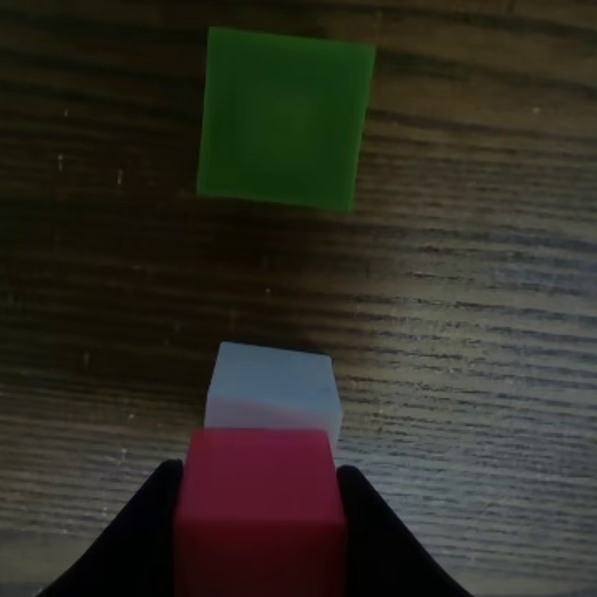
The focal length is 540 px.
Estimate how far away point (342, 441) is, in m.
0.130
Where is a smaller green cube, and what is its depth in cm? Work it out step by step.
Position in the image: (287, 83)
Edges: (273, 201), (292, 36)
Apparent size = √((292 − 273)² + (201 − 36)²) = 166 px
True size ≈ 2.5 cm
Depth = focal length × true size / apparent size = 540 × 2.5 / 166 = 8.1 cm
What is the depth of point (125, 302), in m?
0.122
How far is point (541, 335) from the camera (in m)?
0.121
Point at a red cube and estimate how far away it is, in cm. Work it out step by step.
Position in the image: (261, 531)
Edges: (176, 512), (342, 512)
Apparent size = 342 − 176 = 166 px
True size ≈ 2.5 cm
Depth = focal length × true size / apparent size = 540 × 2.5 / 166 = 8.1 cm
